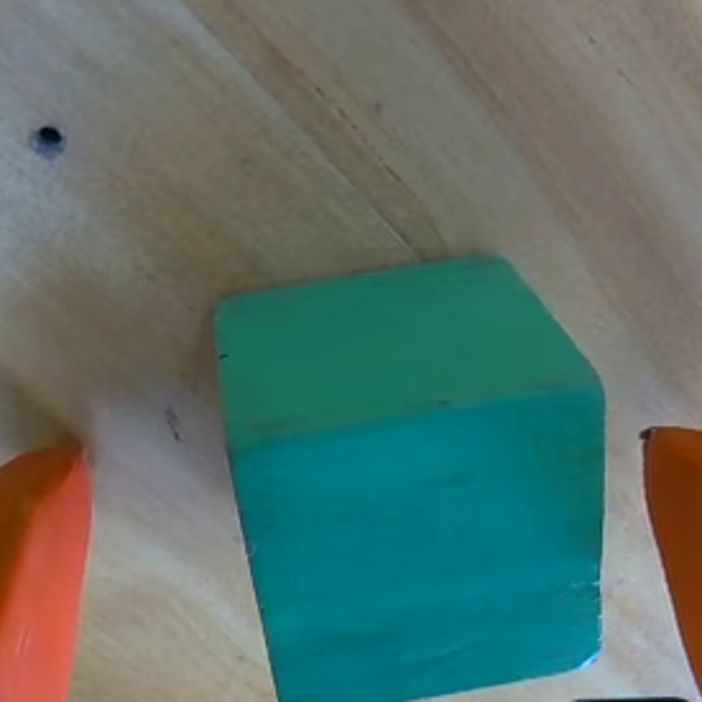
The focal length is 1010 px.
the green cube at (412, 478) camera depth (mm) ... 107
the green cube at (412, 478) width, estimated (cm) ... 4
